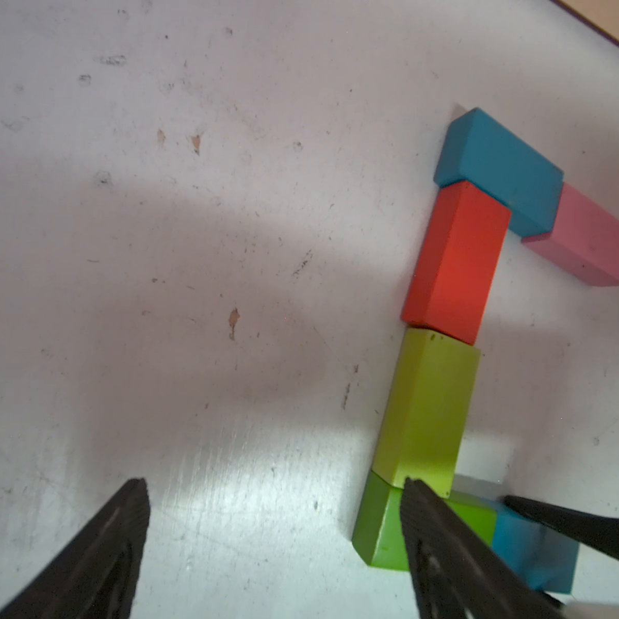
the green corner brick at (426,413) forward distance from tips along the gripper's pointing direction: 43 mm.
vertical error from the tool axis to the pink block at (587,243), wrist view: Up 37 mm.
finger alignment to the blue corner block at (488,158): Right 93 mm; up 73 mm.
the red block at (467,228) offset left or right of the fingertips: Right 82 mm.
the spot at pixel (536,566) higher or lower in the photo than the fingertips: Lower.
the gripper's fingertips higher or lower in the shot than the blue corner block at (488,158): Lower.
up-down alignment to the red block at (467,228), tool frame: Up 49 mm.
